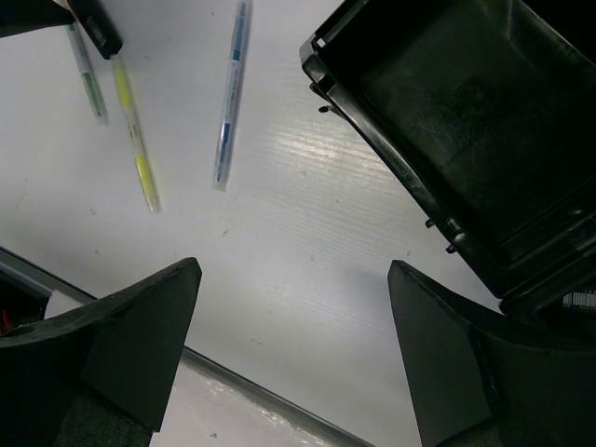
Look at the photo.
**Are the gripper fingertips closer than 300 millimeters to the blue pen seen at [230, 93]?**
Yes

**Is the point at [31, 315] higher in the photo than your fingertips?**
No.

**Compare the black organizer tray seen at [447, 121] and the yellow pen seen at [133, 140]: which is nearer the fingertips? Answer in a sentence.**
Between the black organizer tray seen at [447, 121] and the yellow pen seen at [133, 140], my fingertips are closest to the black organizer tray.

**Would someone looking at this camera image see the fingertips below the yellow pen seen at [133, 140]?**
Yes.

